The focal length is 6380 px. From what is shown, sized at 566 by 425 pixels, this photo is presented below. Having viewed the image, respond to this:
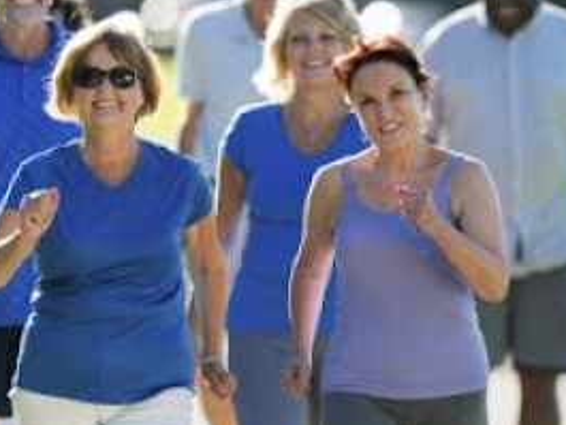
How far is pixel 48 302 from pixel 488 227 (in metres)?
1.04

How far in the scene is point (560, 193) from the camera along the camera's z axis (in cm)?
2039

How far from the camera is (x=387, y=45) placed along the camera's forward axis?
46.1ft

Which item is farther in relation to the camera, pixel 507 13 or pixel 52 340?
pixel 507 13

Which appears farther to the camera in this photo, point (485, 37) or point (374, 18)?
point (485, 37)

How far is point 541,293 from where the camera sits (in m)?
20.6

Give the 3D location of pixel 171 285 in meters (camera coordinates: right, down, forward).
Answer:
(-0.25, 0.16, 14.45)

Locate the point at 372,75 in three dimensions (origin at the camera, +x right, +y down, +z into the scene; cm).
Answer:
(20, -30, 1408)

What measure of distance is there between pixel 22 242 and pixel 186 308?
1.19m

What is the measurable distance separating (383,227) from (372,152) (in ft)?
0.97

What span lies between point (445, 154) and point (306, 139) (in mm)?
1785

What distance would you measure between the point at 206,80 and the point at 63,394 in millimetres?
5517

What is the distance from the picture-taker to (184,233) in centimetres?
1487

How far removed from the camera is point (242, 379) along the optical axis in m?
16.3

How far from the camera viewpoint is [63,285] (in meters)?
14.4

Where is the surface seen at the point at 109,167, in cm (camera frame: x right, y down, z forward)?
(-39, -10, 1440)

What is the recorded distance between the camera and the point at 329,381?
1448 centimetres

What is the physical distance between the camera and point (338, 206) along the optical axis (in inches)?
570

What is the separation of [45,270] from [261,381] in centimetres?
190

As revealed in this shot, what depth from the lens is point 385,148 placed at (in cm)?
1424
